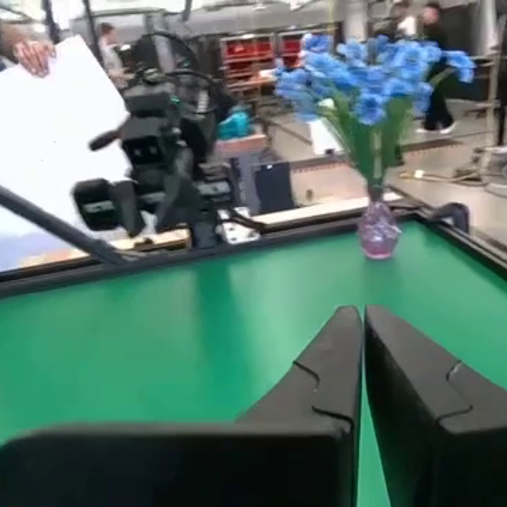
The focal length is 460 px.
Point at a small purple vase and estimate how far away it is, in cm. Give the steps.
Position in the image: (378, 230)
Edge pixels: (370, 258), (387, 203)
Size in pixels = √((387 - 370)² + (258 - 203)²) = 58 px
Actual size ≈ 8.5 cm
Distance = focal length · actual size / size in pixels = 460 · 8.5 / 58 = 67.4 cm
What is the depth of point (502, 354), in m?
0.448
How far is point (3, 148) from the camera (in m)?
0.710
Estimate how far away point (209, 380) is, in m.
0.454
